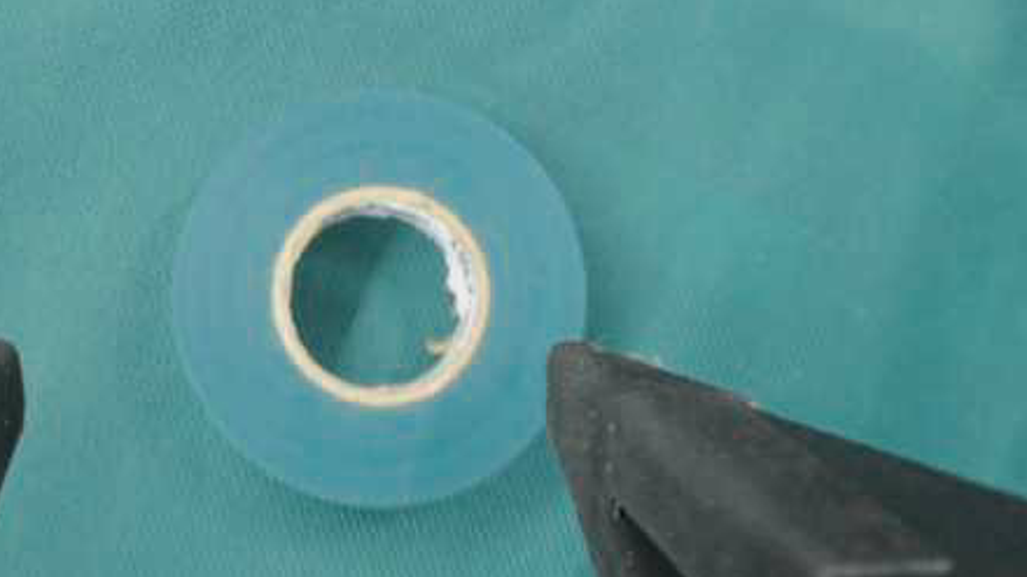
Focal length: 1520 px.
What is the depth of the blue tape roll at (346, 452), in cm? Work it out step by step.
Physical size ≈ 6.8 cm
Opposite edges: (300, 488), (451, 106)
Size in the image = √((451 - 300)² + (488 - 106)²) = 411 px
Depth = focal length × physical size / size in the image = 1520 × 6.8 / 411 = 25.1 cm
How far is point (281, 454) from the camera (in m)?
0.25
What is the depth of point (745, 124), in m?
0.27
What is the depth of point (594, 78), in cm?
26.7
